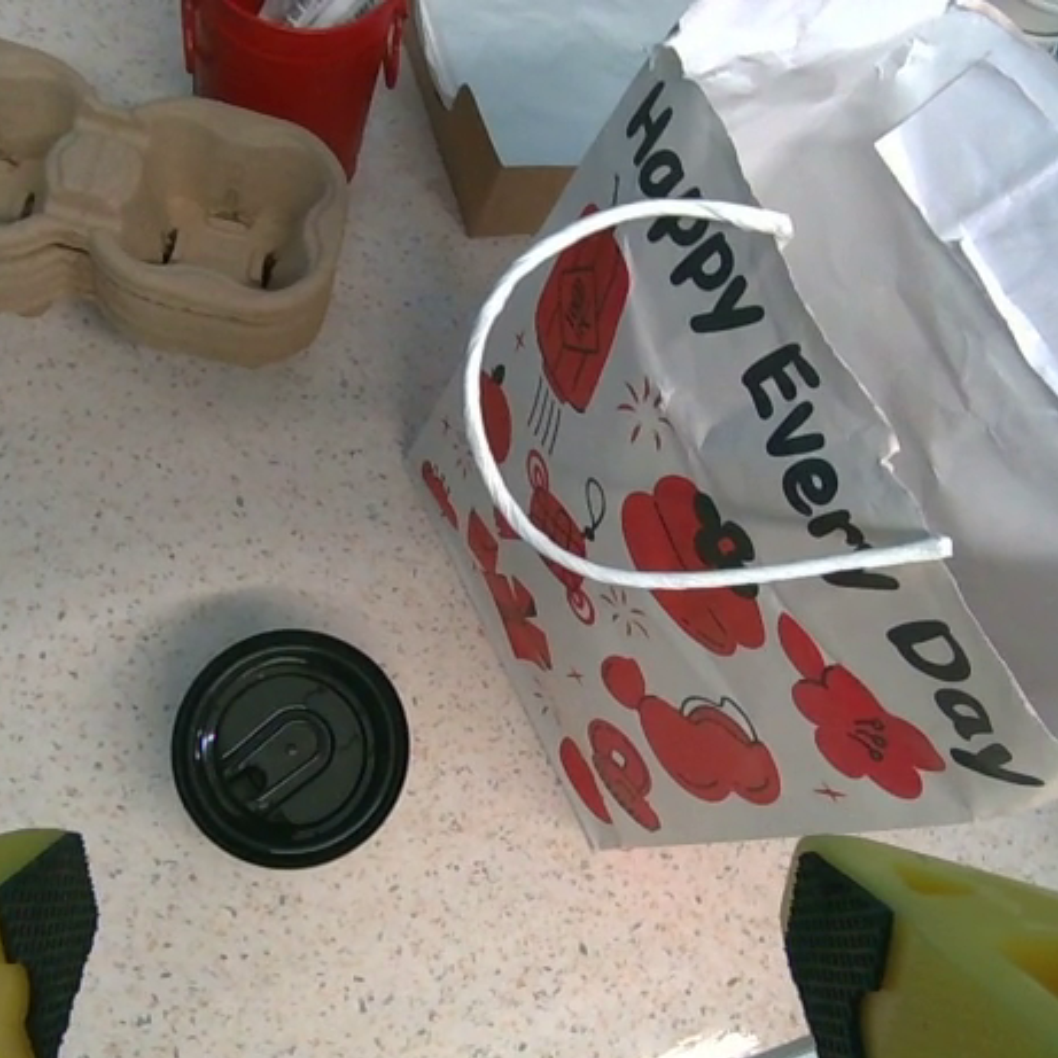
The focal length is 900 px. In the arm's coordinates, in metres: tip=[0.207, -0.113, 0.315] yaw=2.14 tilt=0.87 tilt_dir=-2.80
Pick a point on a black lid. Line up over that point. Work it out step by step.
Black lid: pixel (290, 747)
Where the gripper would land: (242, 889)
Gap right in the picture ≈ 0.012 m
Gap up in the picture ≈ 0.053 m
Picture right, in the arm's axes = (cos(yaw), sin(yaw)) = (cos(2.14), sin(2.14)) = (-0.539, 0.842)
Picture up, in the arm's axes = (-sin(yaw), cos(yaw)) = (-0.842, -0.539)
Move = gap right × picture right + gap up × picture up = 0.012 × (-0.539, 0.842) + 0.053 × (-0.842, -0.539) = (-0.051, -0.018) m
Goal = tip + move = (0.207, -0.113) + (-0.051, -0.018) = (0.156, -0.131) m
Distance to move = √((-0.051)² + (-0.018)²) = 0.054 m
Lined up to begin with (within 0.02 m)? 0.054 ≥ 0.02, so no
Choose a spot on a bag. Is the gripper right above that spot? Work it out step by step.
Bag: pixel (765, 460)
Where the gripper would land: (242, 889)
Gap right in the picture ≈ 0.102 m
Gap up in the picture ≈ 0.097 m
Picture right, in the arm's axes = (cos(yaw), sin(yaw)) = (cos(2.14), sin(2.14)) = (-0.539, 0.842)
Picture up, in the arm's axes = (-sin(yaw), cos(yaw)) = (-0.842, -0.539)
Move = gap right × picture right + gap up × picture up = 0.102 × (-0.539, 0.842) + 0.097 × (-0.842, -0.539) = (-0.137, 0.034) m
Goal = tip + move = (0.207, -0.113) + (-0.137, 0.034) = (0.070, -0.079) m
Distance to move = √((-0.137)² + 0.034²) = 0.141 m
Lined up (within 0.02 m)? 0.141 ≥ 0.02, so no
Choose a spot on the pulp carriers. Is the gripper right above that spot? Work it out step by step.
Pulp carriers: pixel (65, 196)
Where the gripper would land: (242, 889)
Gap right in the picture ≈ -0.100 m
Gap up in the picture ≈ 0.266 m
Picture right, in the arm's axes = (cos(yaw), sin(yaw)) = (cos(2.14), sin(2.14)) = (-0.539, 0.842)
Picture up, in the arm's axes = (-sin(yaw), cos(yaw)) = (-0.842, -0.539)
Move = gap right × picture right + gap up × picture up = -0.100 × (-0.539, 0.842) + 0.266 × (-0.842, -0.539) = (-0.170, -0.228) m
Goal = tip + move = (0.207, -0.113) + (-0.170, -0.228) = (0.037, -0.341) m
Distance to move = √((-0.170)² + (-0.228)²) = 0.284 m
Lined up (within 0.02 m)? 0.284 ≥ 0.02, so no
